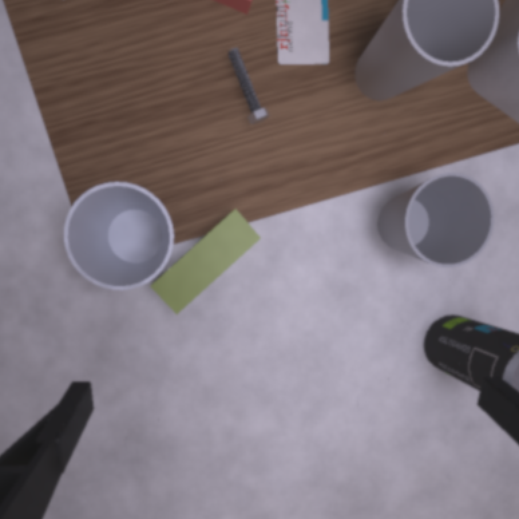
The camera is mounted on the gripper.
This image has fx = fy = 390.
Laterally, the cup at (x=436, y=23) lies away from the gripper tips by 183 mm right.
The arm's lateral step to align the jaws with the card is 72 mm right.
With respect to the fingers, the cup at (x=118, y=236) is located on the left.
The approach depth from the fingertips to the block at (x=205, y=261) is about 289 mm.
